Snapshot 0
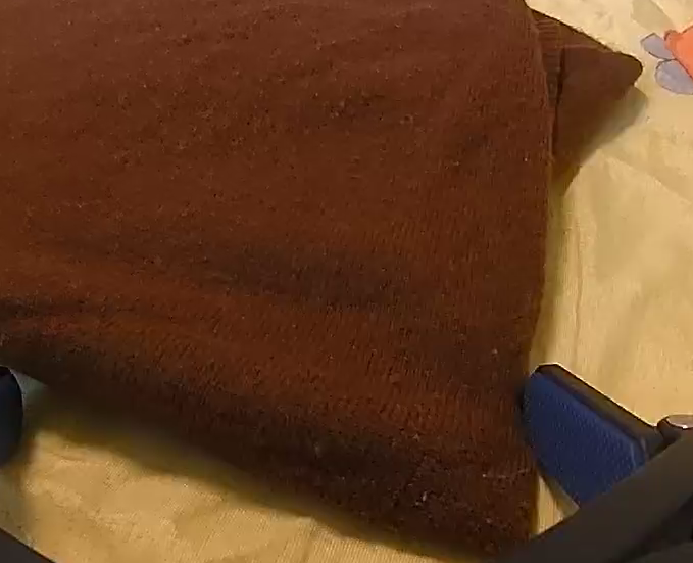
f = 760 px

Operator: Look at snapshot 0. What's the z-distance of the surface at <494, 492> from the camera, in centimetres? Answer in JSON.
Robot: {"result_cm": 13.1}
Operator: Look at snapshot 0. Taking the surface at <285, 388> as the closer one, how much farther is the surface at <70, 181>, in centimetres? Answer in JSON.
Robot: {"result_cm": 4.0}
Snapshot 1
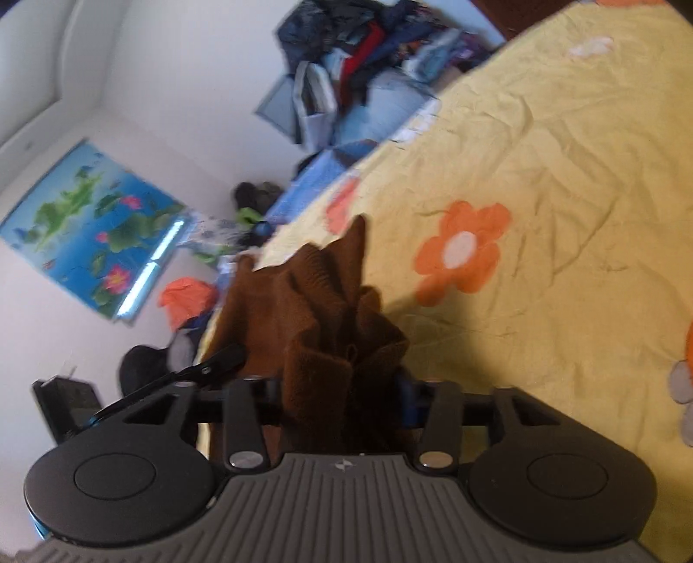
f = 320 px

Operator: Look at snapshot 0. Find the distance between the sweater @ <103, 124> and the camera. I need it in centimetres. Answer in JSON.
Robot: {"result_cm": 19.3}
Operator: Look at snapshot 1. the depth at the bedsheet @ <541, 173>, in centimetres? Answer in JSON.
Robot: {"result_cm": 19.1}
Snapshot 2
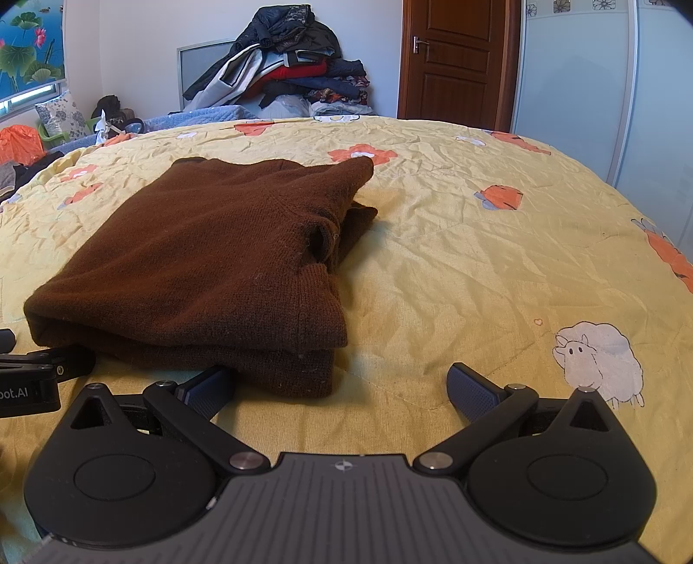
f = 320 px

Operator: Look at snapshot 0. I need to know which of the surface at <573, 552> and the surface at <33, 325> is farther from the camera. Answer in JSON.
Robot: {"result": "surface at <33, 325>"}
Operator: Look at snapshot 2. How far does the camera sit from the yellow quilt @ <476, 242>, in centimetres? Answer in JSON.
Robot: {"result_cm": 24.1}
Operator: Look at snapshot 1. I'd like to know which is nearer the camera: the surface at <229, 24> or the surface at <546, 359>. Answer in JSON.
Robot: {"result": "surface at <546, 359>"}
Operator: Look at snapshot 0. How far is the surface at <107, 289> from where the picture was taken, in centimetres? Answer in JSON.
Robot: {"result_cm": 15.0}
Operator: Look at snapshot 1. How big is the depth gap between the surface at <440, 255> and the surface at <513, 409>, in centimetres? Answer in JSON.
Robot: {"result_cm": 17.9}
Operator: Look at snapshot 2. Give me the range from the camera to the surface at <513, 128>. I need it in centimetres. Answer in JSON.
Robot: {"result_cm": 126.8}
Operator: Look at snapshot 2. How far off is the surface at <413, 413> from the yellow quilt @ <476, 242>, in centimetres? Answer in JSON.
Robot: {"result_cm": 16.2}
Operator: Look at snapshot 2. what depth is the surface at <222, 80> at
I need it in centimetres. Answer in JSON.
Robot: {"result_cm": 148.9}
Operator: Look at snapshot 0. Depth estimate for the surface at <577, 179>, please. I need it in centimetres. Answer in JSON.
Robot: {"result_cm": 20.6}
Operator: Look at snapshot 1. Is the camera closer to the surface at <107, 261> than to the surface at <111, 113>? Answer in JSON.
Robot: {"result": true}
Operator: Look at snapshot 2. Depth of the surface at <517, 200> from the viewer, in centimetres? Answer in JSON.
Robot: {"result_cm": 31.9}
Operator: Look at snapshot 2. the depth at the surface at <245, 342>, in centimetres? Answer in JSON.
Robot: {"result_cm": 12.4}
